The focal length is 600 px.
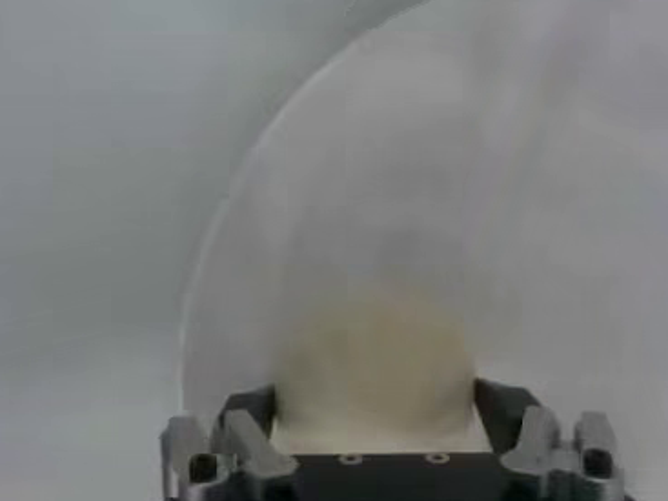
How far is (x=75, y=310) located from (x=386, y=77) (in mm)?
144

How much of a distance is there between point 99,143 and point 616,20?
19.8 cm

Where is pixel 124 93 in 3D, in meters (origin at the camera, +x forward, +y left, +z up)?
(0.225, 0.077, 0.058)

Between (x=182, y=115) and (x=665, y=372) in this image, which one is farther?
(x=665, y=372)

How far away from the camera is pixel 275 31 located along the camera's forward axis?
0.231m

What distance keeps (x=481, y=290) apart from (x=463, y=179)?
4.6 centimetres

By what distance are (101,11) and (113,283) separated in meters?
0.100

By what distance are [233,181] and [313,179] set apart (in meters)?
0.029

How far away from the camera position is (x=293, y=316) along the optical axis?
0.230 meters

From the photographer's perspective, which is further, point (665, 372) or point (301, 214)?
point (665, 372)

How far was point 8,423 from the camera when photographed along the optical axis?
8.90 inches

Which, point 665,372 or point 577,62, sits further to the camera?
point 665,372

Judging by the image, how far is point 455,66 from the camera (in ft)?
0.723

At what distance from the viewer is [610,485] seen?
0.144 metres

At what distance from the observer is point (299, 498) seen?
0.472 ft

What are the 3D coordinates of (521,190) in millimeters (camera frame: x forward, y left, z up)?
(241, -76, 24)

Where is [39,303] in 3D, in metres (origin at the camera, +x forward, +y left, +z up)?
(0.225, 0.110, -0.020)

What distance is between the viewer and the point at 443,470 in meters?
0.153

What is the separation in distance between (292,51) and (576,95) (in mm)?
113

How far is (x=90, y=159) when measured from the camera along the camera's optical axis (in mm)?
225

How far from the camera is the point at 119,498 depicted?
0.233 m
